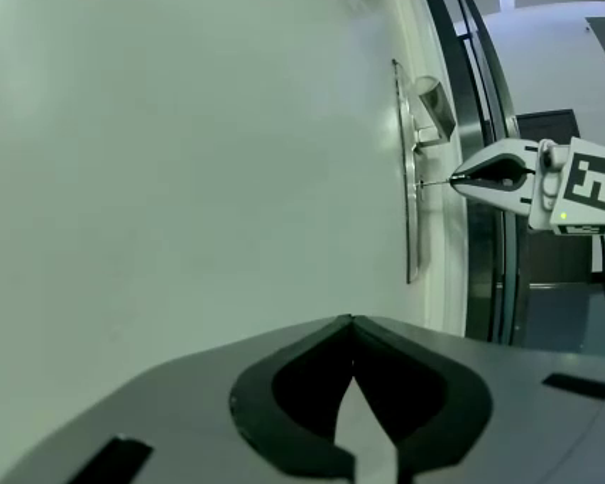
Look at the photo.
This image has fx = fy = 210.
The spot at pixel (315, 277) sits 14.7 centimetres from the camera.
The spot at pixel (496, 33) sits 134.9 centimetres from the camera.
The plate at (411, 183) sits 24.4 centimetres from the camera.
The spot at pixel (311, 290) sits 14.4 centimetres from the camera.
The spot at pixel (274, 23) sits 10.4 centimetres from the camera.
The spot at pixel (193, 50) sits 7.7 centimetres from the camera.
